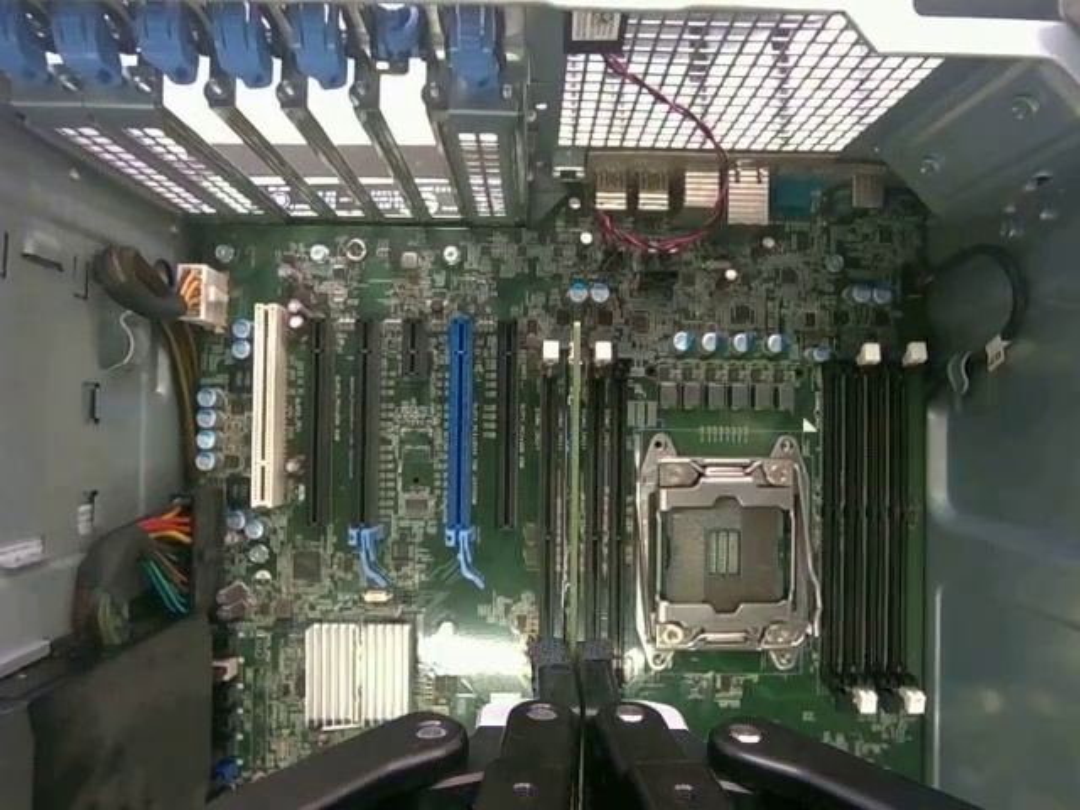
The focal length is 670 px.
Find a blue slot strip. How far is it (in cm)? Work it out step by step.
Location: (85, 41)
Edges: (55, 51), (115, 39)
Size in the image = sqrt((115 - 55)^2 + (51 - 39)^2) = 61 px
Physical size: about 1.5 cm
Distance = focal length * physical size / size in the image = 670 * 1.5 / 61 = 16.5 cm
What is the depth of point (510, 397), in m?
0.294
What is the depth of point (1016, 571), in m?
0.246
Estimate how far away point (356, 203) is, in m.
0.271
